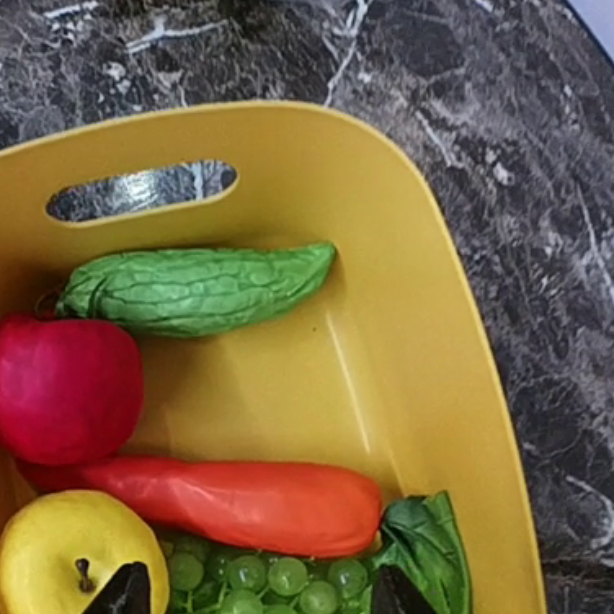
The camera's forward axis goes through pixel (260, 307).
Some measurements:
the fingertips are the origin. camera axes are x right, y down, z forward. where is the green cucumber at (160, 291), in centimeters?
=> (-4.5, -5.9, 15.8)
